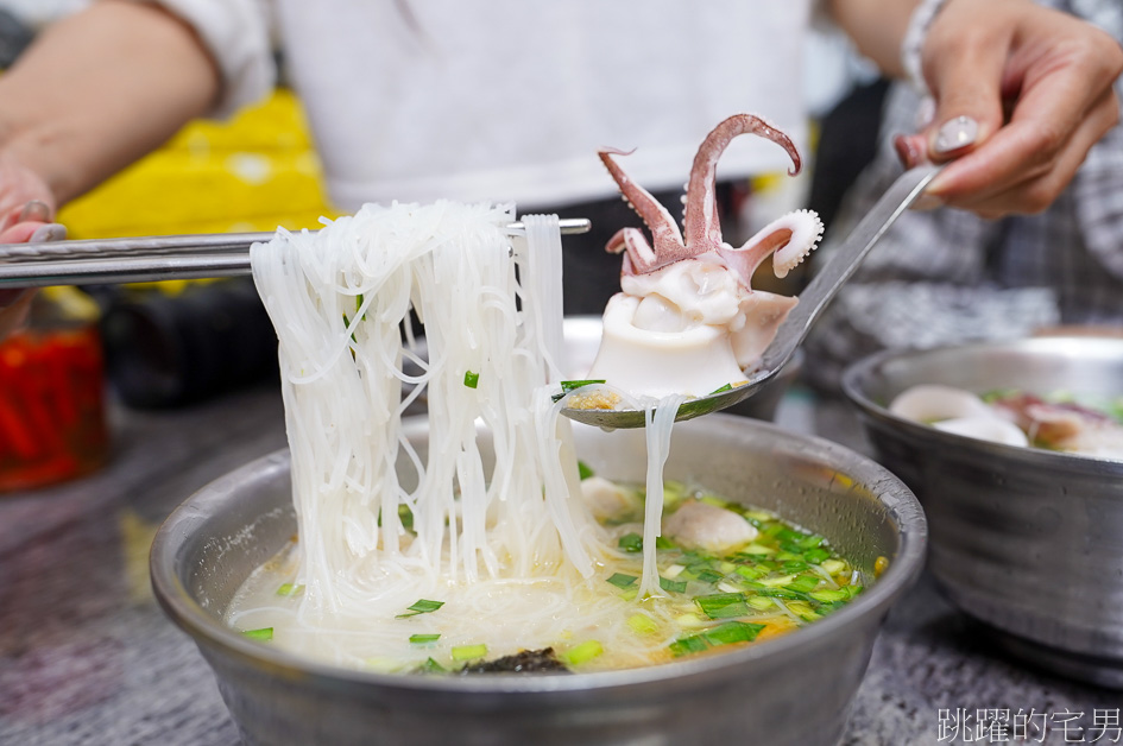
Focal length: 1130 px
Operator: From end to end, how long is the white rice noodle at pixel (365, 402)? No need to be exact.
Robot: ~4 inches.
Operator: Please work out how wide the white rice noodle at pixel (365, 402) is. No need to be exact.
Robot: ~3 inches.
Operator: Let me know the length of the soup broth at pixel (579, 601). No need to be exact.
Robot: ~6 inches.
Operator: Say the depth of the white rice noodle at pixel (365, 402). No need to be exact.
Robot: ~12 inches.
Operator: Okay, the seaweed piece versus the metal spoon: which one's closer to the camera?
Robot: The seaweed piece.
